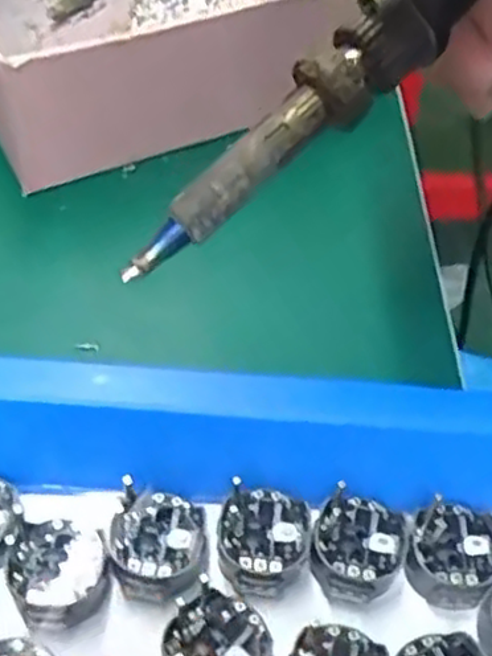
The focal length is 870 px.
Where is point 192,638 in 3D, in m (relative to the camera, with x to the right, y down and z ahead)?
(-0.014, 0.079, 0.216)

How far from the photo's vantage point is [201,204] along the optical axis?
0.199 m

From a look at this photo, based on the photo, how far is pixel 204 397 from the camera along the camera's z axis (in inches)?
9.35

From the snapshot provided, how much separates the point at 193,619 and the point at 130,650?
2.0cm

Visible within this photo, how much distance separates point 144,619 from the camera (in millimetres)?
225

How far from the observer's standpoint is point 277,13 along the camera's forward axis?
31.2 cm

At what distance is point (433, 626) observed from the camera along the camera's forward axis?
23.1 cm

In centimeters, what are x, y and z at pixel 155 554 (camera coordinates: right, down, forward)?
(-2.4, 6.1, 22.9)

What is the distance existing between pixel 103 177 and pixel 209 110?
0.048 meters

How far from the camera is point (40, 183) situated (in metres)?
0.322

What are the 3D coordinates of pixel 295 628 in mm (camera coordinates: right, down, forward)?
(13, 81, 228)

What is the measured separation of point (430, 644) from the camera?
0.717ft

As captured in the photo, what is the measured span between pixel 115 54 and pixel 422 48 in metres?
0.123

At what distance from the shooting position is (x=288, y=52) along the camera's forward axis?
0.330 meters

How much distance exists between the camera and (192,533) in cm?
23.3
